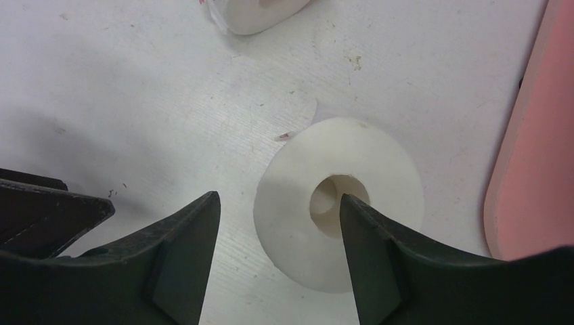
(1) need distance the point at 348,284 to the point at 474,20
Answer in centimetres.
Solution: About 31.1 cm, straight-line.
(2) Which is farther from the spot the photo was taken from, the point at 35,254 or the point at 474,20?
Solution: I'd go with the point at 474,20.
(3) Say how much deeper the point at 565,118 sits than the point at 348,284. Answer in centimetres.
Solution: The point at 565,118 sits 9.7 cm further back.
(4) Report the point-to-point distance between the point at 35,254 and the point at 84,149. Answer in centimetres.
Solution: About 14.9 cm apart.
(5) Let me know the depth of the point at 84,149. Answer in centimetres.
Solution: It's about 29.6 cm away.
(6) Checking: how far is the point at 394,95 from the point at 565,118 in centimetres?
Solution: 16.0 cm
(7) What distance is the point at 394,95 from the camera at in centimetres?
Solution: It's 30.6 cm away.
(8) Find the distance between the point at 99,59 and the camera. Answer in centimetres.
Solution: I'd estimate 30.1 cm.
